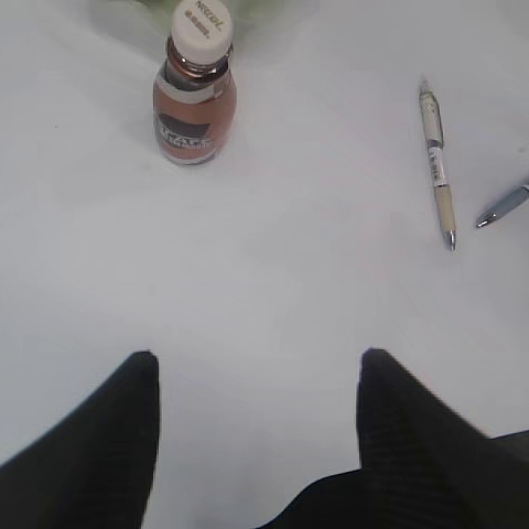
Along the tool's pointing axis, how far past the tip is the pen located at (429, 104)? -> About 388 millimetres.
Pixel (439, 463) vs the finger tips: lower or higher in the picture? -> Lower.
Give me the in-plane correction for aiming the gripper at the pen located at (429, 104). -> Right by 152 millimetres, up by 19 millimetres.
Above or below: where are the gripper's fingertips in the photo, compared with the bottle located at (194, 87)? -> Below.
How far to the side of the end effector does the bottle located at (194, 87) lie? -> Left by 36 millimetres.
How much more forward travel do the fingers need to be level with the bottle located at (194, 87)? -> About 231 millimetres.
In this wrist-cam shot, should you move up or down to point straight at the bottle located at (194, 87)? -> Up.
